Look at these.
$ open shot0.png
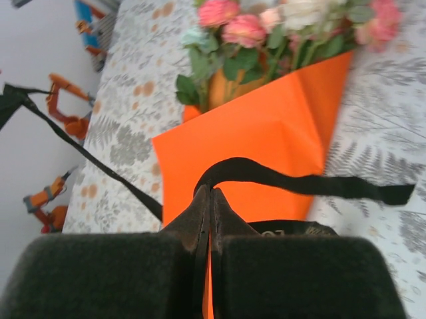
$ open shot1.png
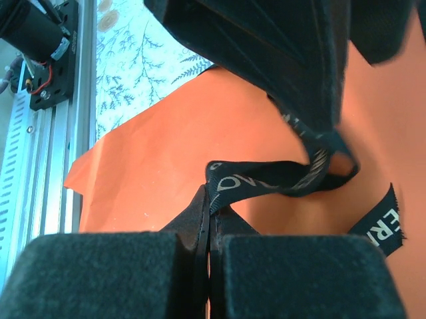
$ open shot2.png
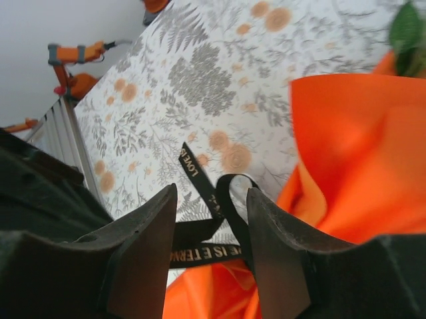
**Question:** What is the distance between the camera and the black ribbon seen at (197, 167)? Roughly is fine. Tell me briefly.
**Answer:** Roughly 0.40 m from the viewpoint.

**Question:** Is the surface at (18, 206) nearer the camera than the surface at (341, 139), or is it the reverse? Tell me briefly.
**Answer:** That would be the surface at (18, 206).

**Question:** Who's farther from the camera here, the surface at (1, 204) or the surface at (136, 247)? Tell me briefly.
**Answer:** The surface at (1, 204) is further.

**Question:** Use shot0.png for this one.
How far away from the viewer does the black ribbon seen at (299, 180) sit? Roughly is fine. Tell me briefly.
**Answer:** The camera is 0.36 m from the black ribbon seen at (299, 180).

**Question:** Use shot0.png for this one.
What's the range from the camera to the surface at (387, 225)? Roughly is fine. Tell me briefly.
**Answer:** That's 0.31 m.

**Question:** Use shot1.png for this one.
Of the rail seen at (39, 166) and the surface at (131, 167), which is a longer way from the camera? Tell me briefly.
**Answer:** the rail seen at (39, 166)

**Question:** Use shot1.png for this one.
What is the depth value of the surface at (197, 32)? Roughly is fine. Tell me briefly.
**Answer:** Depth: 0.10 m.

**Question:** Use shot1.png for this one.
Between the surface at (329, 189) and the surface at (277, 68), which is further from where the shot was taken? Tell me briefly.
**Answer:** The surface at (329, 189) is further away.

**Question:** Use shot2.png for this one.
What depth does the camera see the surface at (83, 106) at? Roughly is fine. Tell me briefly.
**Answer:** Its depth is about 0.59 m.

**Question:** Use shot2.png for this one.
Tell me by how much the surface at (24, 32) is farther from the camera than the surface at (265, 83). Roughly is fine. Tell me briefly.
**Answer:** 0.13 m, approximately.

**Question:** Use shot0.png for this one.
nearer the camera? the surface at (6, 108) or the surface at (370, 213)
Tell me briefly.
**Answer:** Going with the surface at (370, 213).

